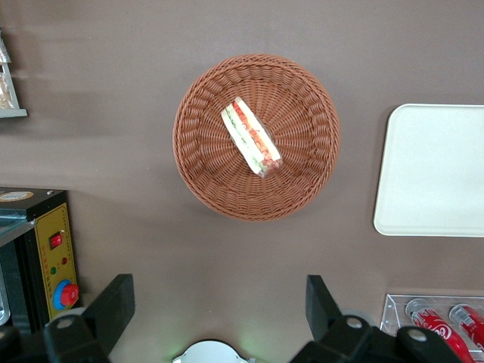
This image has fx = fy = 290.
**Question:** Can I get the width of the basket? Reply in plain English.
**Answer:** Side to side, the width of the basket is about 292 mm.

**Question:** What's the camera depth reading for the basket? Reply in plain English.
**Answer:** The basket lies at roughly 566 mm from the camera.

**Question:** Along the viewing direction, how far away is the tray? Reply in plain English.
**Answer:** Relative to the camera, the tray sits at a depth of 579 mm.

